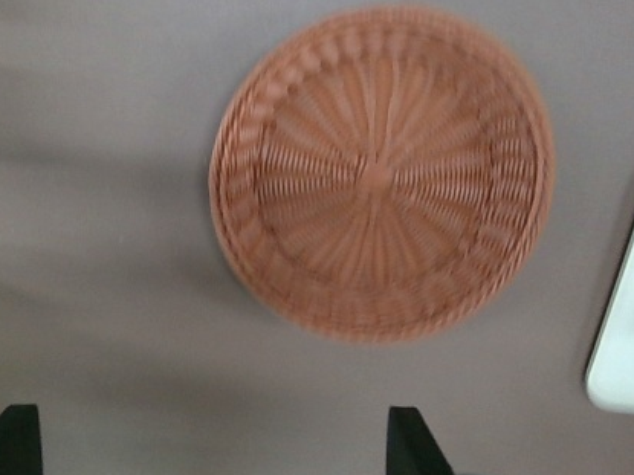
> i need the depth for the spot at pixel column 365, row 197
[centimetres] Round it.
around 56 cm
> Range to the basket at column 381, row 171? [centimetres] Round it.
around 56 cm
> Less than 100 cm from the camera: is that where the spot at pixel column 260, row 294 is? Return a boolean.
true
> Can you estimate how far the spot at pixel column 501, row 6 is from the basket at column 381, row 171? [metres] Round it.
around 0.18 m
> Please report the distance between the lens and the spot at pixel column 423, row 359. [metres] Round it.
around 0.63 m
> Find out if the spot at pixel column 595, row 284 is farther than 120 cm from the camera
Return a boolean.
false
